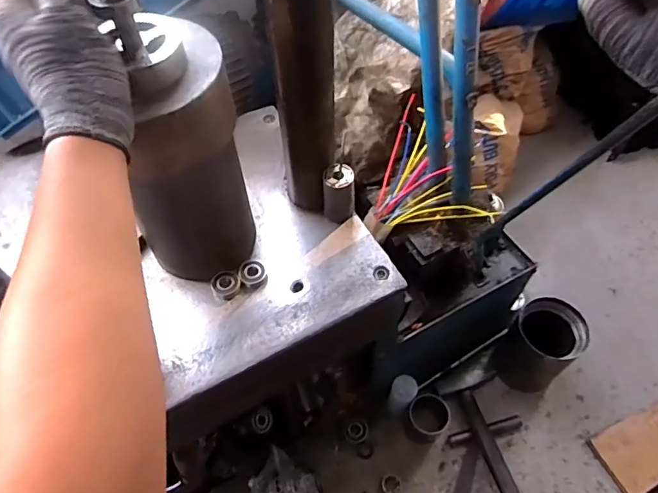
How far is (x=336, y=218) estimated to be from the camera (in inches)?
25.65

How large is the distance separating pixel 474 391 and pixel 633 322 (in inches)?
15.20

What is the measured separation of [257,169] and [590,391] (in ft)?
2.503

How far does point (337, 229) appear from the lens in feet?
2.119

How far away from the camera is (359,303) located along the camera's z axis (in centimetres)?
58.5

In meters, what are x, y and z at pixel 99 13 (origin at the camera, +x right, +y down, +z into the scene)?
(-0.177, -0.180, 0.388)

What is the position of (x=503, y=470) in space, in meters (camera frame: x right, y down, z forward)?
(0.301, 0.387, 0.844)

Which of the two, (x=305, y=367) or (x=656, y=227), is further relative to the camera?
(x=656, y=227)

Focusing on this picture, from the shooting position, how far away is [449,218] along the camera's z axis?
72.2 cm

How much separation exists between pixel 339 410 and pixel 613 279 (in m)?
0.674

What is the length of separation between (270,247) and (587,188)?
1079 millimetres

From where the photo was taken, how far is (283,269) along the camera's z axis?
615 mm

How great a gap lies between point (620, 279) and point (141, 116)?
1.066 m

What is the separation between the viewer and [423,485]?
86.9 centimetres

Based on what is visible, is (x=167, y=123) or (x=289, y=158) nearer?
(x=167, y=123)

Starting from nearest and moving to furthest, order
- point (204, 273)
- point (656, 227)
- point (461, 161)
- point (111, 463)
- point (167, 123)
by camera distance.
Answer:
1. point (111, 463)
2. point (167, 123)
3. point (204, 273)
4. point (461, 161)
5. point (656, 227)

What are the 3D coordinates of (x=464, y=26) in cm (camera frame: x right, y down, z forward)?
(13.9, -22.7, 51.8)

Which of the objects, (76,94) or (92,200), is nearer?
(92,200)

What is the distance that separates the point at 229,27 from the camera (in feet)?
2.842

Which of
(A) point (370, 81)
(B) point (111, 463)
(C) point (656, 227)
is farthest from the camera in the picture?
(C) point (656, 227)

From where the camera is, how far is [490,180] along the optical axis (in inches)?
46.16

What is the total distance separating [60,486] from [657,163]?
1445 mm

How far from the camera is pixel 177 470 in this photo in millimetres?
775
